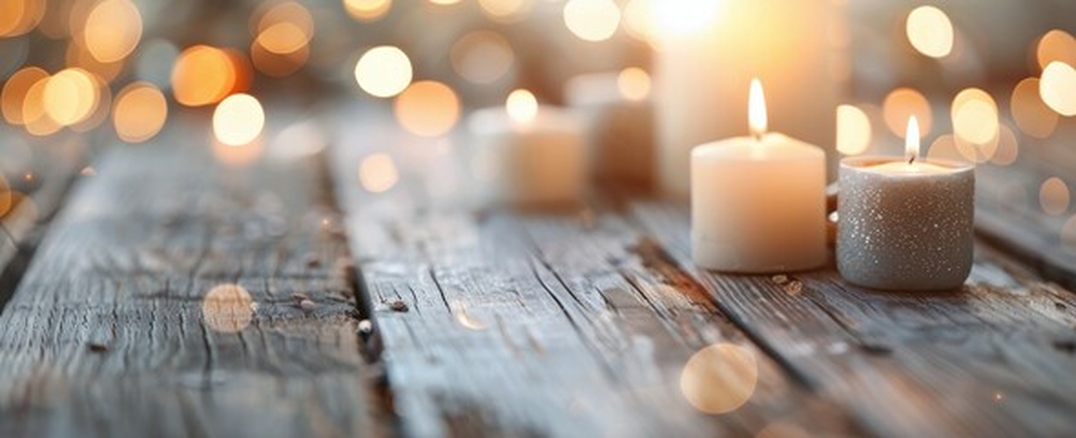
Distance from the white pillar candle at 757,201 to the surface at 600,130? Report lengths in mm.
273 millimetres.
Distance from the surface at 739,207 to the grey textured candle at 905,223? Report lengths in mm.
81 millimetres.
Distance from the surface at 949,232 to the surface at 967,349? Report lengths in mm.
85 millimetres.
Give me the depth of the grey textured candle at 905,223. Report lengths in mm.
859 millimetres.
what depth is the white pillar candle at 757,201 at
Report lengths in mm.
914 millimetres.
Camera distance of the surface at 967,349? Report lengths in mm.
783 millimetres.
